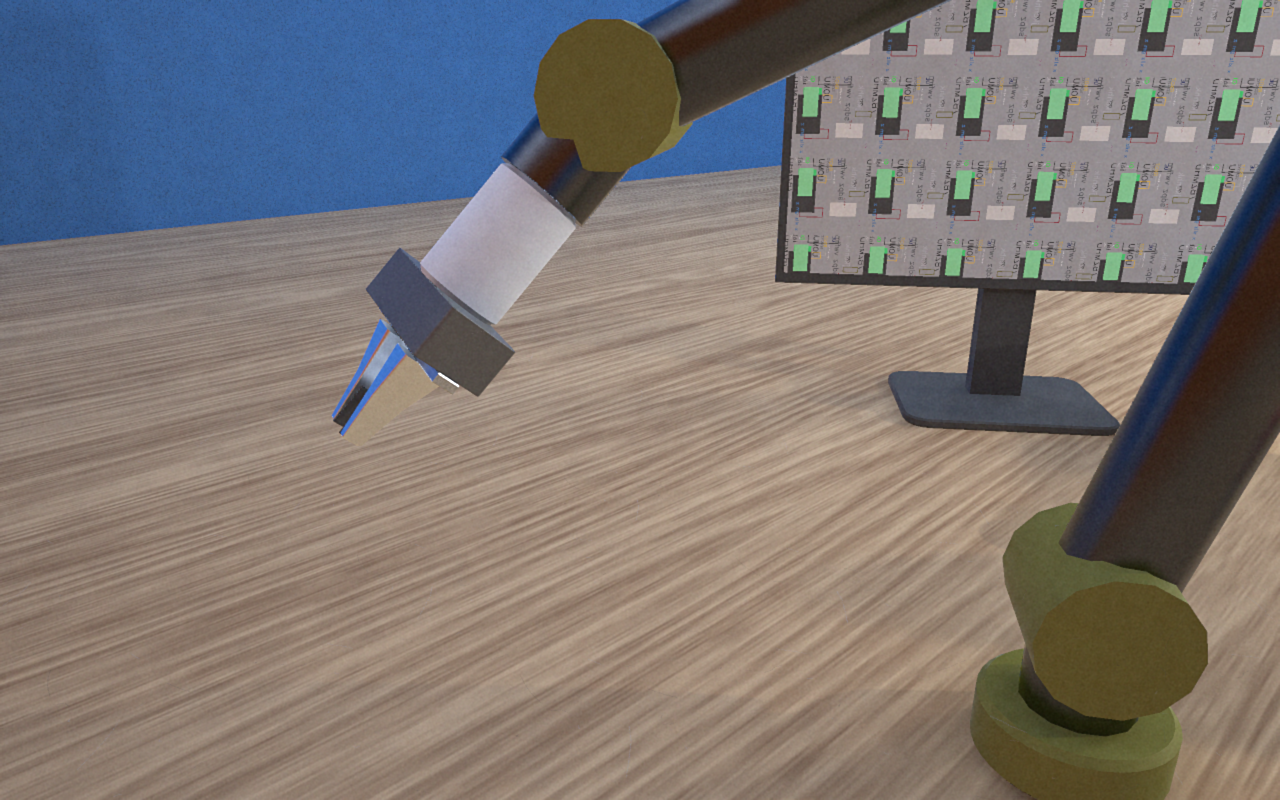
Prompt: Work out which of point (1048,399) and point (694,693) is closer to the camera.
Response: Point (694,693).

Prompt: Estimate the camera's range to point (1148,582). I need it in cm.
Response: 41.6 cm.

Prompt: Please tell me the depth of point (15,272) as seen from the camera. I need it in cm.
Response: 166.6 cm.

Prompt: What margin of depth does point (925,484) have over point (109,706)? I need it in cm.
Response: 29.2 cm.

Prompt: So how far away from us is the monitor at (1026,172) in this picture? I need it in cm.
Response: 93.0 cm.

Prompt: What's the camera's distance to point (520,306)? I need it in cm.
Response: 144.0 cm.

